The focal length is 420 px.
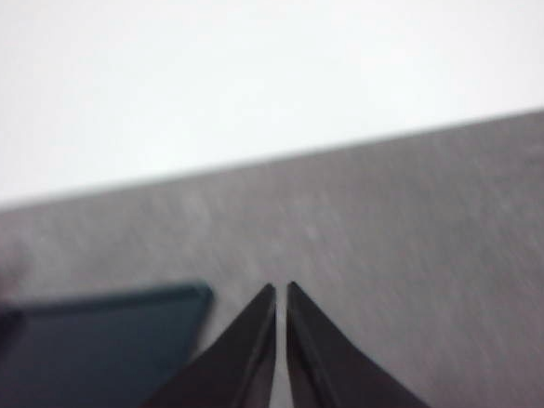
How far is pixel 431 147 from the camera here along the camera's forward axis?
64.0 centimetres

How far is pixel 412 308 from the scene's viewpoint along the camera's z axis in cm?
34.5

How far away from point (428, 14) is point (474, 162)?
0.761 feet

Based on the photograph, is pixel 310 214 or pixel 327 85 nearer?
pixel 310 214

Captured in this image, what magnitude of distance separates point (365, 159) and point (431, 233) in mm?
245

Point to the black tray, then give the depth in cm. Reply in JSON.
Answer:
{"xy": [94, 348], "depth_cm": 38.5}

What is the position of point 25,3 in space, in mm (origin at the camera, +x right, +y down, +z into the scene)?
(-383, -313, 654)

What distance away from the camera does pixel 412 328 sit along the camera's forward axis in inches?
12.83

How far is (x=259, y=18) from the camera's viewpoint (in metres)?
0.63

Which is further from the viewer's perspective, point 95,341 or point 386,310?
point 95,341

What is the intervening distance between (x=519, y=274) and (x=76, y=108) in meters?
0.70

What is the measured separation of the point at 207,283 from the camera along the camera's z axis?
0.43 m

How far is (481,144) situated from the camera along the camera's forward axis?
0.61m

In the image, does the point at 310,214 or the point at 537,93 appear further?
the point at 537,93

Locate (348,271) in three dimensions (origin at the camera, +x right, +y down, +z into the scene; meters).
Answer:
(0.074, 0.066, 0.407)

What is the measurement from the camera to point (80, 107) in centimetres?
73.4

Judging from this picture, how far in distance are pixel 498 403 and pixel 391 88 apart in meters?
0.52

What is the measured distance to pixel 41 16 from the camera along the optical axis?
0.66 meters
